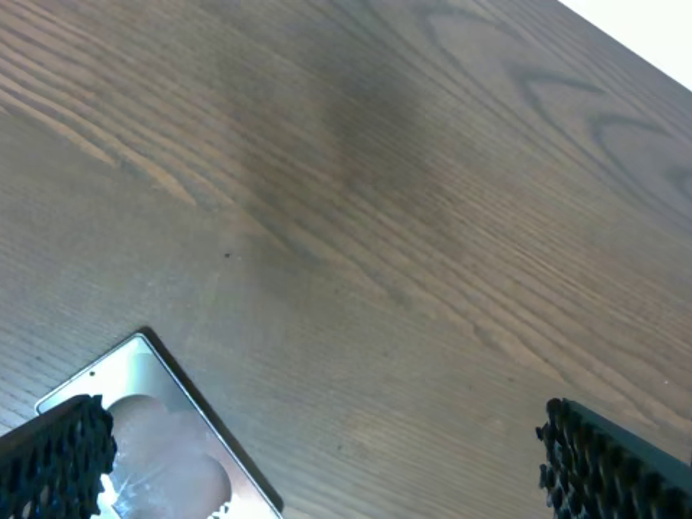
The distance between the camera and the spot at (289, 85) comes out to 0.371 metres.
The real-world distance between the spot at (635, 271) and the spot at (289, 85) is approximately 0.362 metres.
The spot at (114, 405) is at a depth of 0.304 metres.
